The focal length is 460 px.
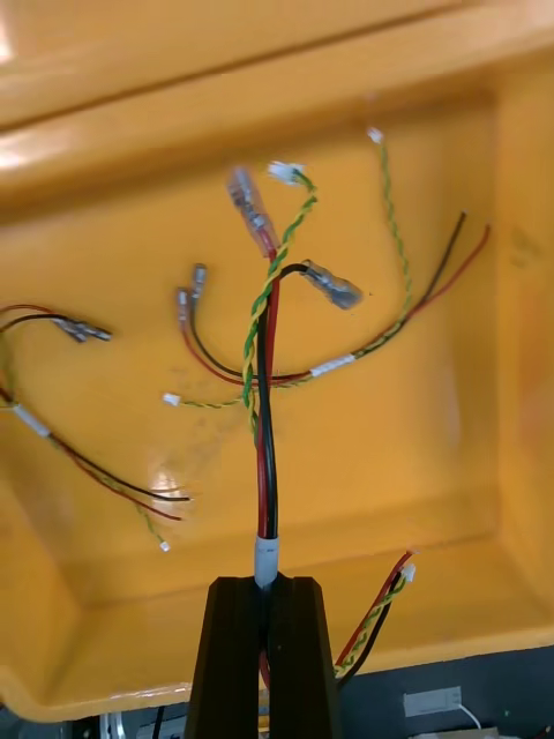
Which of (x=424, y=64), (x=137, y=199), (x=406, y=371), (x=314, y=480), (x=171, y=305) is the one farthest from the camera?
(x=314, y=480)

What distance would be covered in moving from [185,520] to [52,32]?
257 millimetres

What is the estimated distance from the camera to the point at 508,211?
20.9 cm

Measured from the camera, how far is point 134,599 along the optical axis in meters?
0.321

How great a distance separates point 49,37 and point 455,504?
32.0cm

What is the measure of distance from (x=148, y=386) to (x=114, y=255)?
0.071 meters

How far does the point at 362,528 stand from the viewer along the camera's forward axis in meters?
0.300

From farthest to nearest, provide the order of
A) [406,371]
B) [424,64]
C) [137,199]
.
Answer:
1. [406,371]
2. [137,199]
3. [424,64]

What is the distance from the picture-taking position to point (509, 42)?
0.133m

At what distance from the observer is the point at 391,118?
198 mm

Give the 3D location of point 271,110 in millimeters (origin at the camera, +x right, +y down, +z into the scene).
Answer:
(1, -80, 140)

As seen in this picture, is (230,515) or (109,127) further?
(230,515)

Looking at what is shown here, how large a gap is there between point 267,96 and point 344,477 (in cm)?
21.3

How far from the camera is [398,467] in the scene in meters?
0.279

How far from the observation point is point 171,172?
8.04 inches

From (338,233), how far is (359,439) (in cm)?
12.0

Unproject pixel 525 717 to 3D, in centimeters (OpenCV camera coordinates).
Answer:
(105.8, 142.6, 184.9)

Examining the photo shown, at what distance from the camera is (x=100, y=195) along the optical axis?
0.680ft

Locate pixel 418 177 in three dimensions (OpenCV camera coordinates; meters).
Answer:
(0.070, -0.088, 0.208)

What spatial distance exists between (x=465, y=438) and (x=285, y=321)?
0.133 metres

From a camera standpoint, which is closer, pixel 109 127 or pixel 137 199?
pixel 109 127

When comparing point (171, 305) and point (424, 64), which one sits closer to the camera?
point (424, 64)

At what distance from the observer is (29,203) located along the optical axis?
207 millimetres
